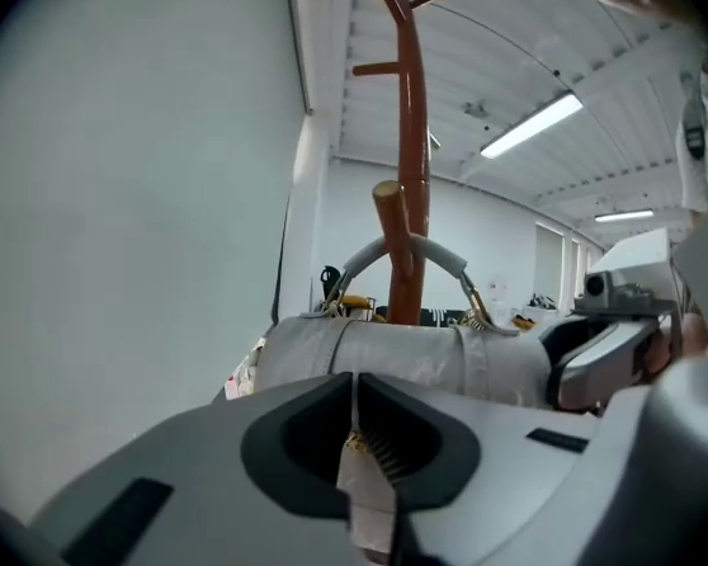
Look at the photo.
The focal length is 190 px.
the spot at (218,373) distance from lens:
0.64 metres
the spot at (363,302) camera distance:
2.56 metres
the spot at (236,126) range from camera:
0.52 metres
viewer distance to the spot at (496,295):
3.03 metres
